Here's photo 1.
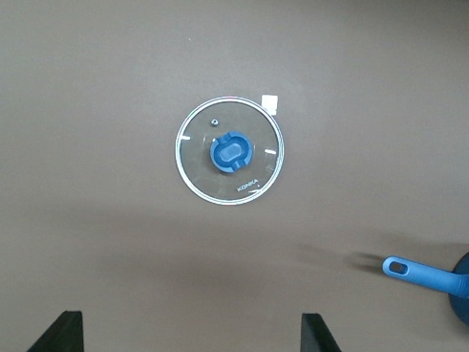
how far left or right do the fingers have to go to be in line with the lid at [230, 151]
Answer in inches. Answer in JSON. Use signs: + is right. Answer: {"right_in": 1.2}
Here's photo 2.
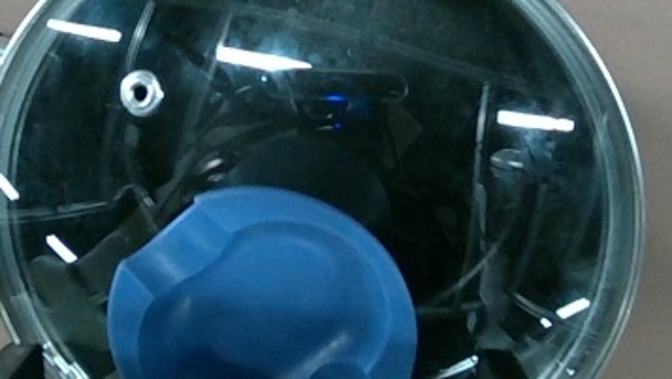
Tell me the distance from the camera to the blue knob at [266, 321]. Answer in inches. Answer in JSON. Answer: {"value_in": 5.7}
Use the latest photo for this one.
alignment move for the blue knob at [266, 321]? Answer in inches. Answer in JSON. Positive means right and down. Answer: {"right_in": 0.1, "down_in": -0.7}
